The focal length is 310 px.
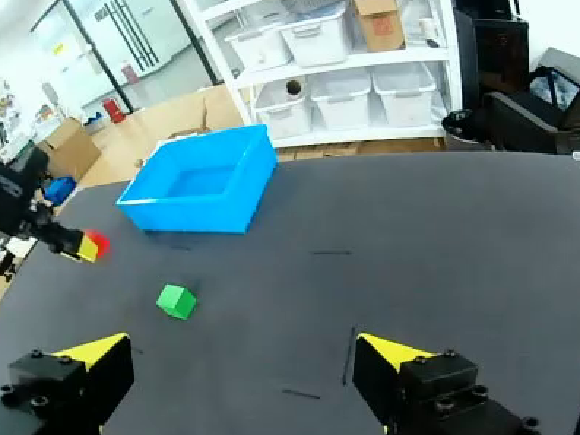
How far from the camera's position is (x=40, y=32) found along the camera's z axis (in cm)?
274.6

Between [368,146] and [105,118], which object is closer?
[368,146]

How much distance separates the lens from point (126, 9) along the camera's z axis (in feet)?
8.986

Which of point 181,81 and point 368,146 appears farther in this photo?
point 181,81

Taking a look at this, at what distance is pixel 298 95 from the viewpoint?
1.483 meters

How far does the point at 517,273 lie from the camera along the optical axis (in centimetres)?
24.7

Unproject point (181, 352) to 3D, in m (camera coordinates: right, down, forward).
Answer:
(-0.118, 0.151, 0.306)

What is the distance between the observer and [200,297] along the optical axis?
0.355 meters

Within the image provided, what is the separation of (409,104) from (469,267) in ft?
4.203

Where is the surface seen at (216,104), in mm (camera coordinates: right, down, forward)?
(-565, -912, 2309)

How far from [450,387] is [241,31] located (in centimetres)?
165.6

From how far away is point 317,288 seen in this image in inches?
12.52

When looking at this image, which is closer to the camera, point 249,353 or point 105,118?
point 249,353

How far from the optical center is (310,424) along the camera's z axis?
0.721ft

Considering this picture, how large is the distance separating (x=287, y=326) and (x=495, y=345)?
0.206 meters

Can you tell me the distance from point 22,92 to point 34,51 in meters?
0.683

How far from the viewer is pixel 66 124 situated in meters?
2.706

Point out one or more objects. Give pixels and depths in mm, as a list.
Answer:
- green cube (178, 304): 327 mm
